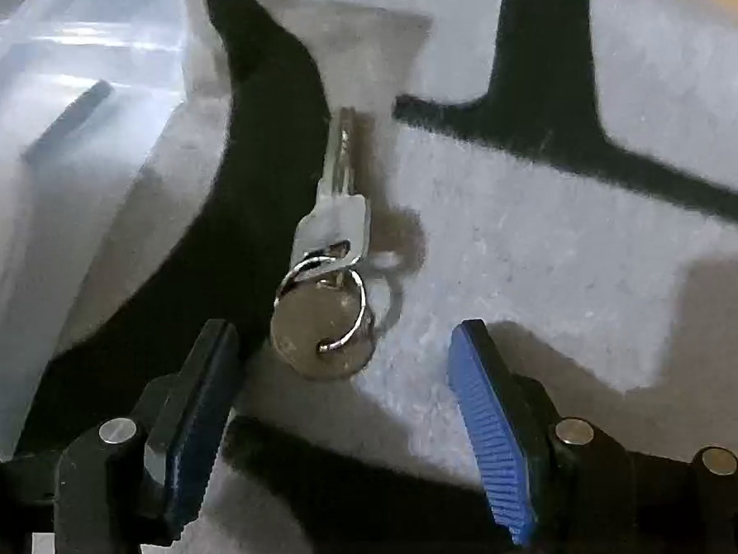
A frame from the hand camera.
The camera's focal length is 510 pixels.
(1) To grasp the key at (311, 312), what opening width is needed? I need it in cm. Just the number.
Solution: 2.5
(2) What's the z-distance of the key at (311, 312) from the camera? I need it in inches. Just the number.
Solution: 4.9
